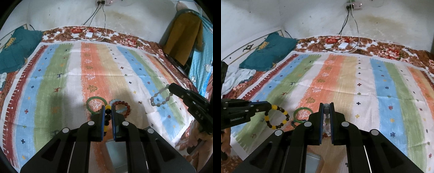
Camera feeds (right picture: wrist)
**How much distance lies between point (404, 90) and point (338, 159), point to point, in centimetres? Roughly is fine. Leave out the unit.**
45

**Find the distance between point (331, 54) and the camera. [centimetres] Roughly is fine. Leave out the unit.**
73

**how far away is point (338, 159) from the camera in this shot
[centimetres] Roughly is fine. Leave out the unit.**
20

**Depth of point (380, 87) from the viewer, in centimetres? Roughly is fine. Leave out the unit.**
41

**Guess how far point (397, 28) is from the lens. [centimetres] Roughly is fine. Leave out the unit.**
66

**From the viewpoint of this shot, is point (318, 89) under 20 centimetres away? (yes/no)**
no

